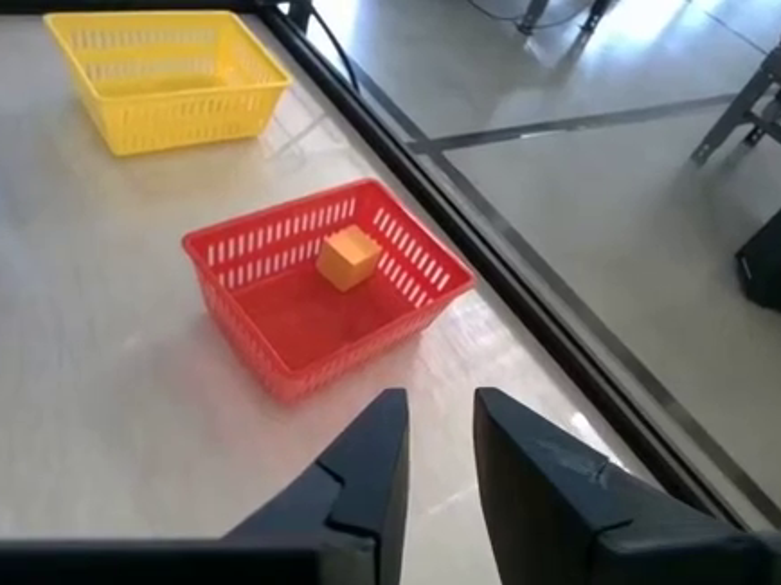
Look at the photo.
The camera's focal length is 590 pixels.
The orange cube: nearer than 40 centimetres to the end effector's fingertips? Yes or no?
yes
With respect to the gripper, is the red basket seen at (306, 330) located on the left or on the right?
Measured against the claw, the red basket lies left.
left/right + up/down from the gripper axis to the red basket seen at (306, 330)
To center the red basket seen at (306, 330) on the tool axis, the gripper moves 7.1 centimetres to the left and 8.4 centimetres down.
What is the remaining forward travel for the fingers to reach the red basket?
In the pointing direction, the distance still to close between the jaws and the red basket is 26.2 centimetres.
